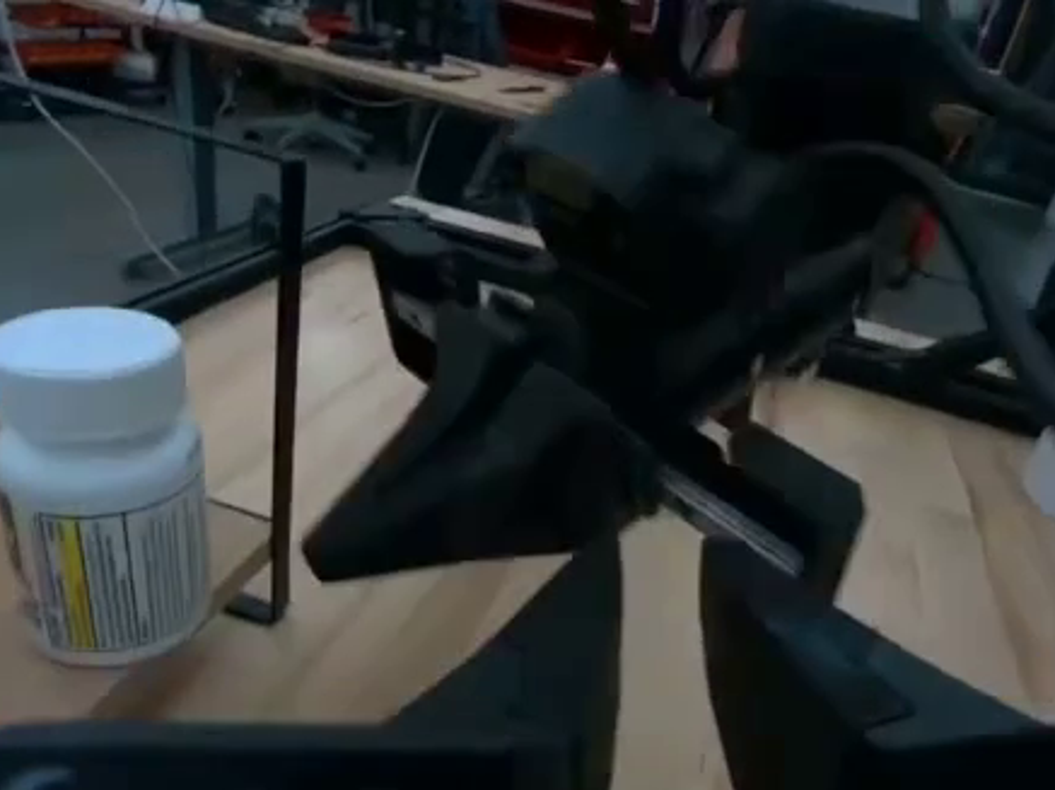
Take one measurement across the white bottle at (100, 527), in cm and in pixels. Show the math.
Actual span ~ 10.0 cm
Opposite edges: (85, 307), (110, 662)
Span in the image = sqrt((110 - 85)**2 + (662 - 307)**2) = 356 px
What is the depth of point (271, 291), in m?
0.574
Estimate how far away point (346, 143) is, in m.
3.733
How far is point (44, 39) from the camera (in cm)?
346.3
